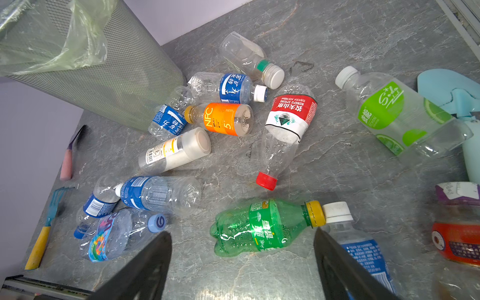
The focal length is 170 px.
Poking the pale blue trowel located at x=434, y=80 so it drifts toward the white-capped bottle located at x=244, y=54: left or right side, as the camera sees it? Answer: Right
If rows were numbered upward starting from the bottom edge, which of the green bottle located at x=262, y=226 or the pale blue trowel would be in a higher-numbered row? Answer: The pale blue trowel
Is the pale blue trowel's center x pixel coordinate greater than the green bottle located at x=262, y=226's? Answer: Yes
With y measured downward from the top of the image, whose center has the lower y number, the green bottle located at x=262, y=226 or the pale blue trowel? Answer: The pale blue trowel
If the only one of the white-capped bottle located at x=244, y=54 and the green bottle located at x=262, y=226 left unmoved is the one nearest the lens, is the green bottle located at x=262, y=226 left unmoved? Answer: Yes
